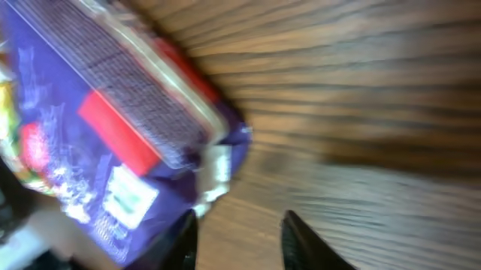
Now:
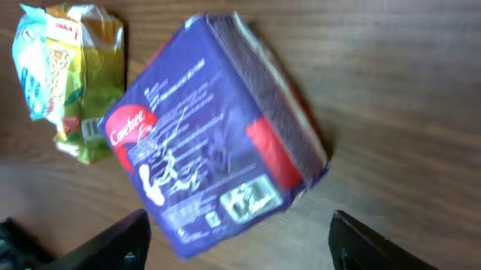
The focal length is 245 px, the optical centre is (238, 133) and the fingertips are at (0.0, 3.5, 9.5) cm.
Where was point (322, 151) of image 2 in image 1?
[216, 113]
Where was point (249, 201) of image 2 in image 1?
[122, 199]
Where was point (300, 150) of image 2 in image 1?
[161, 118]
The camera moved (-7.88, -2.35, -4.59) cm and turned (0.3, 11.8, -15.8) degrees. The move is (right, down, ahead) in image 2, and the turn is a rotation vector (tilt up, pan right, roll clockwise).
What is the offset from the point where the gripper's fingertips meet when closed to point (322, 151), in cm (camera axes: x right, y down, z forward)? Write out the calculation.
Same point in image 1: (216, 113)
Lens distortion: small
With the camera's turn undone = (216, 113) rotated by (-0.3, -11.8, 15.8) degrees = (171, 101)
Shift in x = 171 − 322 = -151 px
Pixels from centre = 171 − 238 = -67 px
Depth = (focal length × move right − pixels from centre × move ahead) ÷ shift = (245 × (-7.88) − (-67) × (-4.59)) ÷ (-151) = (-1930.6 − 307.53) ÷ (-151) = -2238.13 ÷ (-151) = 14.8 cm
Right of the camera = (x − centre x) × depth ÷ focal length = (322 − 238) × 14.8 ÷ 245 = 5.1 cm
Down from the camera = (y − centre y) × depth ÷ focal length = (151 − 133) × 14.8 ÷ 245 = 1.1 cm
Offset = (right, down, depth) − fingertips = (5.1, 1.1, 14.8) − (0.0, 3.5, 9.5) = (5.1, -2.4, 5.3) cm
Is that point where the fingertips would close? no
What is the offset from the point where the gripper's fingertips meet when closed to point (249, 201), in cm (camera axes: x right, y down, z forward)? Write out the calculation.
Same point in image 1: (122, 199)
Lens distortion: small
With the camera's turn undone = (122, 199) rotated by (-0.3, -11.8, 15.8) degrees = (36, 163)
Shift in x = 36 − 249 = -213 px
Pixels from centre = 36 − 238 = -202 px
Depth = (focal length × move right − pixels from centre × move ahead) ÷ shift = (245 × (-7.88) − (-202) × (-4.59)) ÷ (-213) = (-1930.6 − 927.18) ÷ (-213) = -2857.78 ÷ (-213) = 13.4 cm
Right of the camera = (x − centre x) × depth ÷ focal length = (249 − 238) × 13.4 ÷ 245 = 0.6 cm
Down from the camera = (y − centre y) × depth ÷ focal length = (201 − 133) × 13.4 ÷ 245 = 3.7 cm
Offset = (right, down, depth) − fingertips = (0.6, 3.7, 13.4) − (0.0, 3.5, 9.5) = (0.6, 0.2, 3.9) cm
Is that point where the fingertips would close? no
